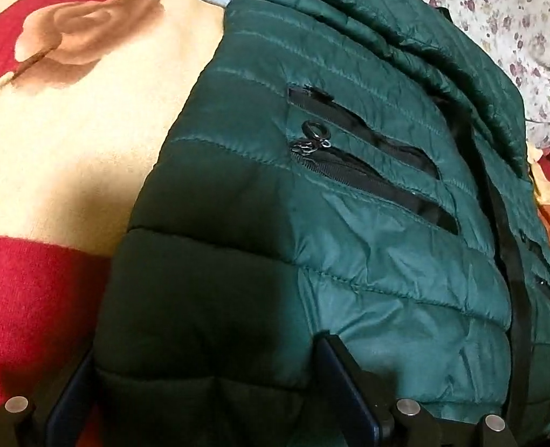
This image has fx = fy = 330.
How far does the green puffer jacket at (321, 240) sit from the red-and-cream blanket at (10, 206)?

The real-world distance between the red-and-cream blanket at (10, 206) and the green puffer jacket at (321, 240) is approximately 0.122 meters.

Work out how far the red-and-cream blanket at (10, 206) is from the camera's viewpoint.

The depth of the red-and-cream blanket at (10, 206) is 0.099 meters.

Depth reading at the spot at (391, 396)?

The spot at (391, 396) is at a depth of 0.078 meters.

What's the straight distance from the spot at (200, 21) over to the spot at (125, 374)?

As the crow flies, the spot at (200, 21) to the spot at (125, 374) is 0.218 meters.

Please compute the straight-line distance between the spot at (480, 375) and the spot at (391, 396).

The actual distance between the spot at (480, 375) and the spot at (391, 396) is close to 0.103 meters.

